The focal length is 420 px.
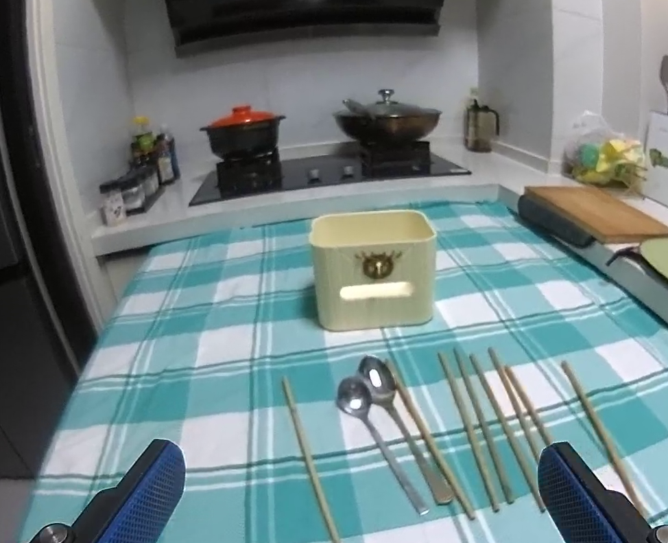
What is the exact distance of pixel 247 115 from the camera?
112.1cm

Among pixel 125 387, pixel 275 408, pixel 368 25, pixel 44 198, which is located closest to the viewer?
pixel 275 408

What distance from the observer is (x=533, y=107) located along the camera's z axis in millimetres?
1118

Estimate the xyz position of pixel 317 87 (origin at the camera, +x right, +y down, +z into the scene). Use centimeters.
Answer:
(-6.2, -64.7, 138.9)

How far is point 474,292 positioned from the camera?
62.9cm

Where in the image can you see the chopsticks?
(484, 429)

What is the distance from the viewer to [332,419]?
41.8 cm

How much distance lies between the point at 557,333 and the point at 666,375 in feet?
0.55

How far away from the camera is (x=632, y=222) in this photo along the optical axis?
67.5 centimetres

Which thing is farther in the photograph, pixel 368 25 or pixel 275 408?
pixel 368 25

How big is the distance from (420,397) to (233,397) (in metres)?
0.21

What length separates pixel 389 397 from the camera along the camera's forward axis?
0.43 m

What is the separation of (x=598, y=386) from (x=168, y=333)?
58.7 cm

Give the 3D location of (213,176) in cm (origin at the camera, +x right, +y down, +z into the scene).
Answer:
(-38.3, -31.0, 129.5)

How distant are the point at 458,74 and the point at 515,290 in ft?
3.66

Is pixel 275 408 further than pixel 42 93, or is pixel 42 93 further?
pixel 42 93

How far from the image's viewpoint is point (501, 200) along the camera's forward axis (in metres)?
1.00

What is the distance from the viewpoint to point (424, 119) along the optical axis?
3.656 feet
